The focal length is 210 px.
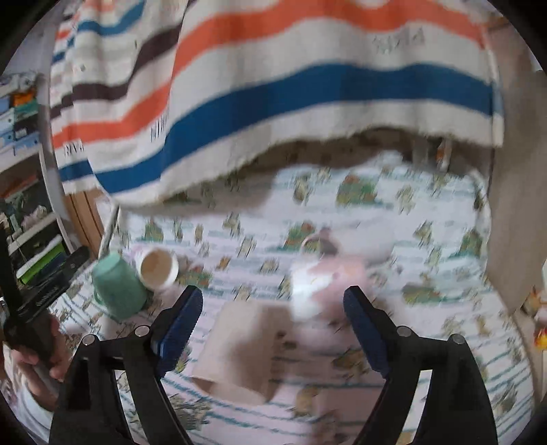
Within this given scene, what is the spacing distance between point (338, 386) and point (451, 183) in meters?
0.384

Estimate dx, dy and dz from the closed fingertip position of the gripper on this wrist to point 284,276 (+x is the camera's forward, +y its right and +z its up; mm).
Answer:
(220, 18, -39)

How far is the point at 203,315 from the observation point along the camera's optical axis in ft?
0.937

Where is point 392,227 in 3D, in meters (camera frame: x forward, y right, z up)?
(0.351, 0.224, 0.006)

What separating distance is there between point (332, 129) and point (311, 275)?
0.633 feet

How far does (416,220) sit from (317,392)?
0.334m

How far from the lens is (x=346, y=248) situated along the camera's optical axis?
0.966 feet

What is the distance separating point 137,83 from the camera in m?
0.298

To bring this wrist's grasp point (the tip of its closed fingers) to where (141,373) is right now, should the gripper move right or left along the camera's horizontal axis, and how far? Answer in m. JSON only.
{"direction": "left", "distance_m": 0.046}

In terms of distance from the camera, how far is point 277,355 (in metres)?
0.218

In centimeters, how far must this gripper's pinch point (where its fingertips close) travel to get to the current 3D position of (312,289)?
10.2

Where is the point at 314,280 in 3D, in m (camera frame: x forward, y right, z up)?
(0.222, 0.044, -0.053)

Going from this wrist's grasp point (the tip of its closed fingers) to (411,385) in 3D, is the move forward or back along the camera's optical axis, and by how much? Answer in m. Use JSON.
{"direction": "back", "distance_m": 0.087}

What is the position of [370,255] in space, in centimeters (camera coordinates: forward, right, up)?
(30.8, 15.5, -3.9)

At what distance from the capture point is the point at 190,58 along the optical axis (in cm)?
21.5

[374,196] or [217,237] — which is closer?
[374,196]

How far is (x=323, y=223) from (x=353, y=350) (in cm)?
23.9

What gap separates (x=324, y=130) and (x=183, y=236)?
39.2 cm

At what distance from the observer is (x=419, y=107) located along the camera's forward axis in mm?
223

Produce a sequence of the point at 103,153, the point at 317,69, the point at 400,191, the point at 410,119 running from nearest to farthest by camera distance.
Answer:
the point at 317,69 < the point at 410,119 < the point at 400,191 < the point at 103,153

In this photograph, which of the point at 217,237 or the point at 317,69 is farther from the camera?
the point at 217,237

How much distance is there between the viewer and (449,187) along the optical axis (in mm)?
287

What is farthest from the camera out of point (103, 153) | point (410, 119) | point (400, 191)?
point (103, 153)

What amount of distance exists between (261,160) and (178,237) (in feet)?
0.893

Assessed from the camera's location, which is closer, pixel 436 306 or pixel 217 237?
pixel 436 306

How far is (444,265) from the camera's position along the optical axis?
0.316 m

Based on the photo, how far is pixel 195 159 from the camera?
289 millimetres
